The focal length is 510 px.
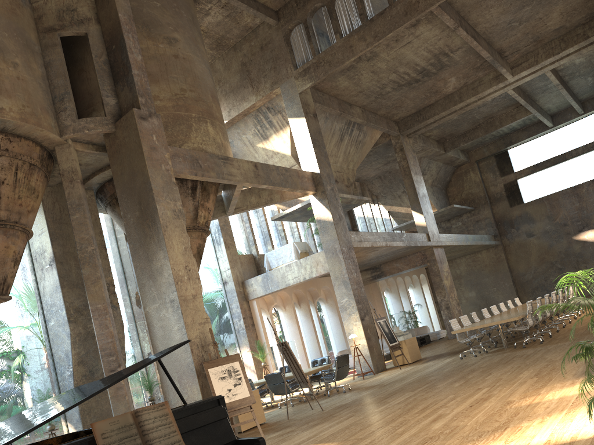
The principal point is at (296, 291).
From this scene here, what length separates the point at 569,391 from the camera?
6382 mm

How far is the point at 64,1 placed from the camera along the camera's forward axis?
1002 cm

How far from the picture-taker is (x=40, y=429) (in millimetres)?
39846

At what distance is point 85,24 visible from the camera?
10.1 m

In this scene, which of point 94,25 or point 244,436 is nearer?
point 244,436

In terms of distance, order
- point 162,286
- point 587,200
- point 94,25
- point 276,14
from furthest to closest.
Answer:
point 587,200 → point 276,14 → point 94,25 → point 162,286

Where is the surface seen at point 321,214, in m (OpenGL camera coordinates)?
(0.75, 2.34, -15.41)

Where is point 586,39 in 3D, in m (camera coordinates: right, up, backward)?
(9.74, 8.49, -17.14)

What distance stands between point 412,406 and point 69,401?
260 inches

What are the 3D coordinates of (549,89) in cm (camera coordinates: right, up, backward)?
(1107, 885, -2234)

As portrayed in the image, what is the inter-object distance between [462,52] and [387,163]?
8.30 metres

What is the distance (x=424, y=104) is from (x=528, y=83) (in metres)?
4.65

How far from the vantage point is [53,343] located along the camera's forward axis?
38.3 feet

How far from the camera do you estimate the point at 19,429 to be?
2.25 meters

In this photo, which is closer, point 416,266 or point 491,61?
point 491,61

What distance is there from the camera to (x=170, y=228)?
9.49 m

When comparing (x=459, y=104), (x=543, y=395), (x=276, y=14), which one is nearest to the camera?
(x=543, y=395)

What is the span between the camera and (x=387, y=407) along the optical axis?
875cm

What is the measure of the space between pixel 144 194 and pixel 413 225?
21.5m

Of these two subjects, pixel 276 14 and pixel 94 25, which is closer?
pixel 94 25

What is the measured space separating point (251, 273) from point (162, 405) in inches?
651

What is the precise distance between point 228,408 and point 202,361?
106cm

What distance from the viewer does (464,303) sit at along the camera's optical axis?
29.6 meters
